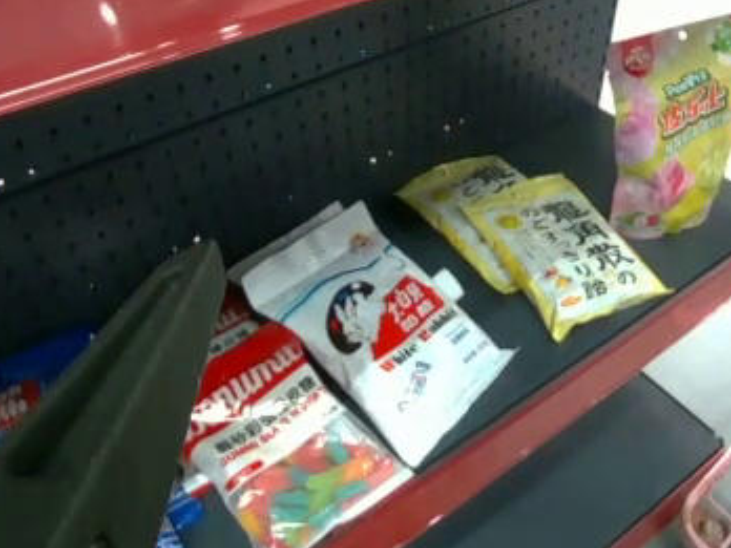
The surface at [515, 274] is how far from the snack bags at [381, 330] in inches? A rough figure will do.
6 in
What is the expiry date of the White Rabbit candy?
Can't tell from this photo.
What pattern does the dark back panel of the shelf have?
It is covered with rows of small holes.
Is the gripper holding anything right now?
No bag is visibly held by the dark gripper finger, though it overlaps some of the bags in view.
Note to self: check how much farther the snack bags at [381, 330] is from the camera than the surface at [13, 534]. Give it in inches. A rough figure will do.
19 in
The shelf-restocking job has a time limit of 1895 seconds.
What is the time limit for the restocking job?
1895 seconds
